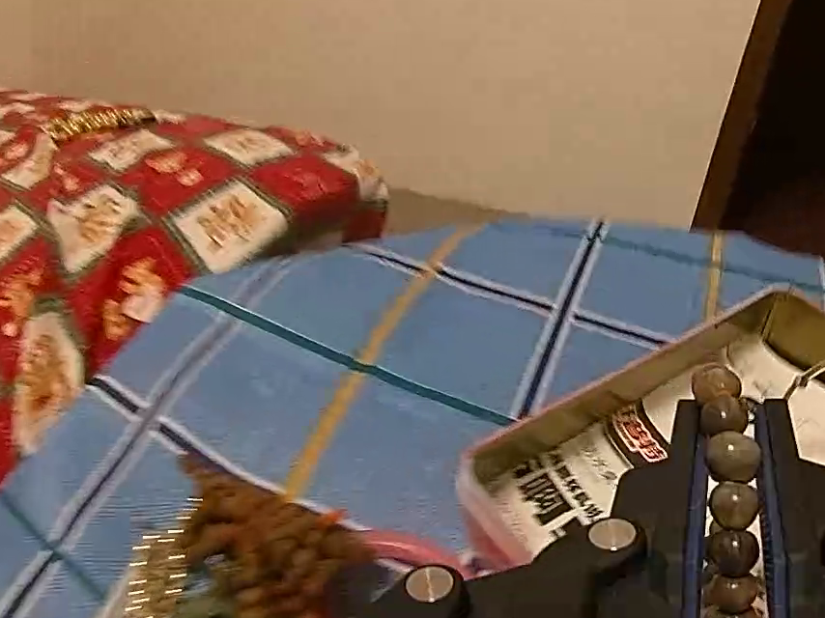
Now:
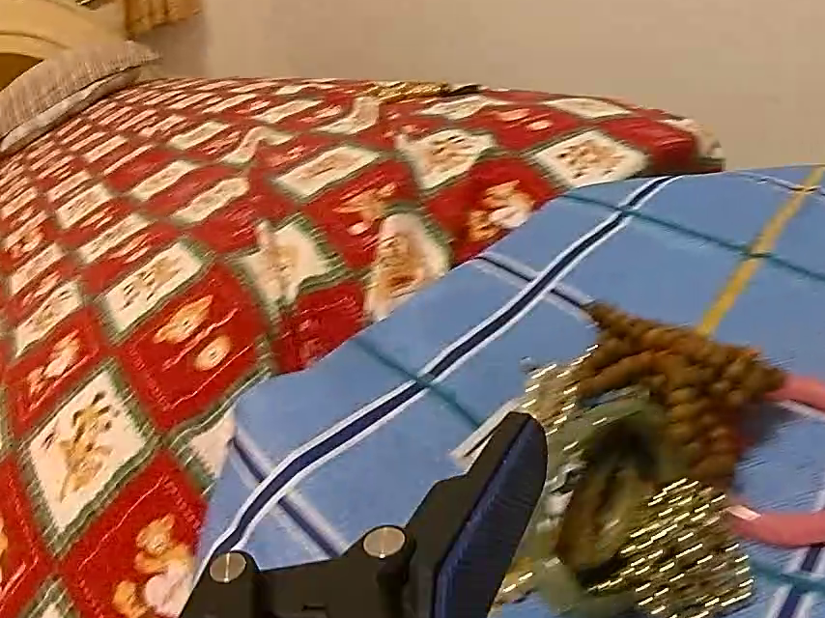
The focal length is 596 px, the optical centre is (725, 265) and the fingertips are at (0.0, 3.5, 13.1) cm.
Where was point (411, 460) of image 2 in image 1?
out of view
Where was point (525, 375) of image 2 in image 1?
[139, 536]
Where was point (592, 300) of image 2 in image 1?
[191, 442]
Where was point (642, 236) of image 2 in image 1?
[251, 346]
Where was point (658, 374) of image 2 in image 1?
[235, 558]
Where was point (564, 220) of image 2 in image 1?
[178, 326]
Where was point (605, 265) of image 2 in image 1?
[210, 388]
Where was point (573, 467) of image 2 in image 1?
out of view
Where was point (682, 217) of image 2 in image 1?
[291, 319]
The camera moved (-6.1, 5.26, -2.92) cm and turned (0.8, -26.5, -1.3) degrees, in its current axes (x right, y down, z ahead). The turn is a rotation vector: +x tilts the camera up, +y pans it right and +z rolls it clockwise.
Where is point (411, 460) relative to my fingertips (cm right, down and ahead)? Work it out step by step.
In image 1: out of view, so can't triangulate
Estimated depth ≈ 17.8 cm
Right of the camera ≈ -10.9 cm
Down from the camera ≈ 6.8 cm
From the fingertips = (right, down, depth) - fingertips = (-10.9, 6.8, 17.8) - (0.0, 3.5, 13.1) = (-10.9, 3.3, 4.7) cm
Between the fingers? no
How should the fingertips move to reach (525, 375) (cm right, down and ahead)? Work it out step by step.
In image 1: (139, 536)
Lens distortion: too large to triangulate
Estimated depth ≈ 22.8 cm
Right of the camera ≈ -8.1 cm
Down from the camera ≈ 4.4 cm
From the fingertips = (right, down, depth) - fingertips = (-8.1, 4.4, 22.8) - (0.0, 3.5, 13.1) = (-8.1, 0.9, 9.7) cm
Between the fingers? no
